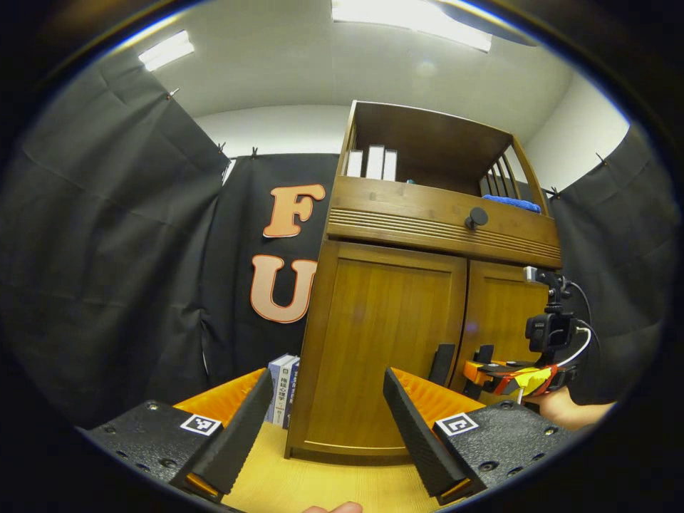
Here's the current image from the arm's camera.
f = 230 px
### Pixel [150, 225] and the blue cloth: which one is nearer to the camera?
the blue cloth

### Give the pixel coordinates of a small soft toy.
can't see any small soft toy

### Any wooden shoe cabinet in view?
yes

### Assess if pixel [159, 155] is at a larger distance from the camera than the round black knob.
yes

